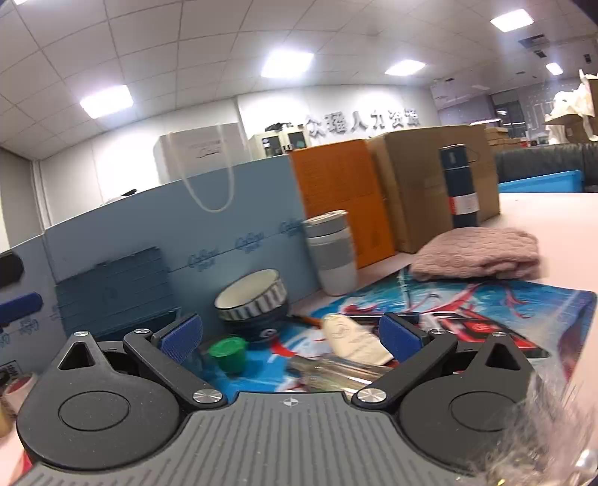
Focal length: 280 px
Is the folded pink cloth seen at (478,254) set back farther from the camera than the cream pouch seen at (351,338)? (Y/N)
Y.
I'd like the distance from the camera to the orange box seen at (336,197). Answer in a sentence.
In camera coordinates, the orange box seen at (336,197) has a depth of 59.1 centimeters.
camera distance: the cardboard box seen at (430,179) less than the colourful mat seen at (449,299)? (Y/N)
N.
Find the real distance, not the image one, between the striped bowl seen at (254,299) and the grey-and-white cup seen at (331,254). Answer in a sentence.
distance from the striped bowl seen at (254,299) to the grey-and-white cup seen at (331,254) is roughly 17.1 centimeters
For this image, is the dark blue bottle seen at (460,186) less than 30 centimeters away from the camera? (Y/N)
N.
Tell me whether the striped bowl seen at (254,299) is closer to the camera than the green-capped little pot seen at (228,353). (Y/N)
N.
